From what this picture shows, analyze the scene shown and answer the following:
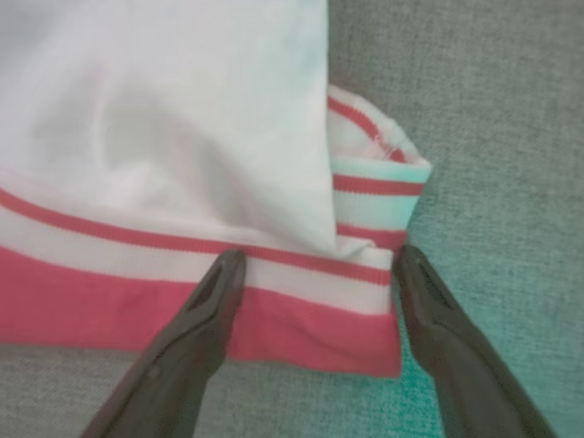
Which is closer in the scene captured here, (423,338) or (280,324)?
(423,338)

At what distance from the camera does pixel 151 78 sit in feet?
0.327

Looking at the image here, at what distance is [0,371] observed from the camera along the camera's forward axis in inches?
4.43

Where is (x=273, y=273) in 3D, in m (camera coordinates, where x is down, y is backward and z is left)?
(0.014, -0.100, 0.005)

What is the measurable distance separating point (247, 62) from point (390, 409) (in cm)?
10.0

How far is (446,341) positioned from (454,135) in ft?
0.190

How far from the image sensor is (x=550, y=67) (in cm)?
10.2

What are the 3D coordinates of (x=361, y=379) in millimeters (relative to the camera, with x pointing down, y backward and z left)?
(45, -103, -19)

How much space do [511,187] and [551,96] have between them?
2.8 centimetres

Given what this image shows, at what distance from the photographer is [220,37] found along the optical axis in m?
0.099

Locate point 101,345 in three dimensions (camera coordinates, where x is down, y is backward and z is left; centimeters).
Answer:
(3.5, -10.5, 5.2)

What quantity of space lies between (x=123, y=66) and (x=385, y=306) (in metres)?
0.092

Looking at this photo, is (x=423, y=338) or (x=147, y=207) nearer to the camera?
(x=423, y=338)

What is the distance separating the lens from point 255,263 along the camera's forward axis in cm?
10.1

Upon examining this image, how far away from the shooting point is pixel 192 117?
96 millimetres

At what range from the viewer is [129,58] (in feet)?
0.337

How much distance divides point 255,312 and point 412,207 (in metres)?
0.050

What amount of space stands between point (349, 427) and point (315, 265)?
48 mm

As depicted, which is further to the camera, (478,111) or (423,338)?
(478,111)

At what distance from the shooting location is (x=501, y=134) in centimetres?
10.2

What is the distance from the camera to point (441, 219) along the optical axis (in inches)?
4.02
